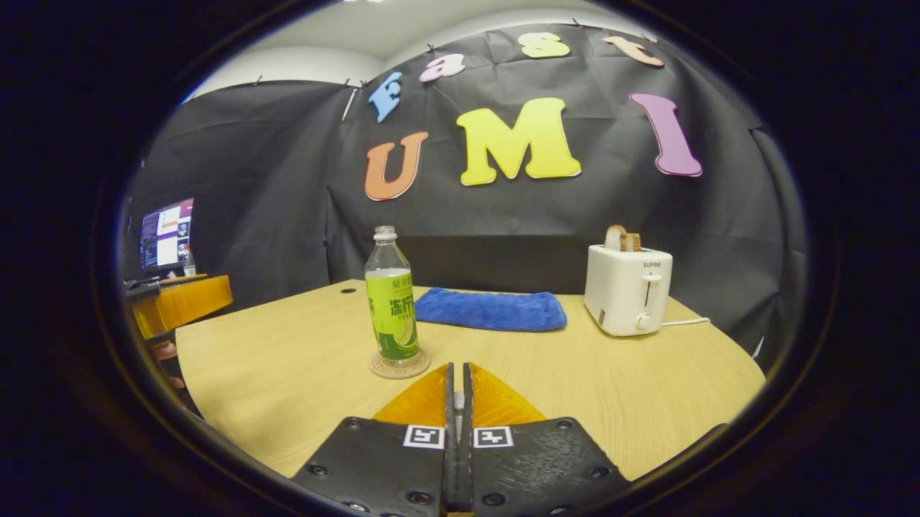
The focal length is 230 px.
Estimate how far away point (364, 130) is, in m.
0.897
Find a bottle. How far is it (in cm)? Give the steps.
Pixel: (388, 271)
Endpoints: (368, 299), (413, 295)
Span in pixels = sqrt((413 - 368)^2 + (299 - 295)^2) = 45 px
True span ≈ 5.5 cm
Distance = focal length * true span / span in pixels = 230 * 5.5 / 45 = 28.1 cm
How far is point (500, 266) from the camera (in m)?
0.654
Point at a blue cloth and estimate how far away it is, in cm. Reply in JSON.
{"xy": [490, 311], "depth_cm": 47.6}
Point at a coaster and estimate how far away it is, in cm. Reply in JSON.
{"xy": [388, 372], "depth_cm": 26.9}
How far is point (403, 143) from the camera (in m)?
0.785
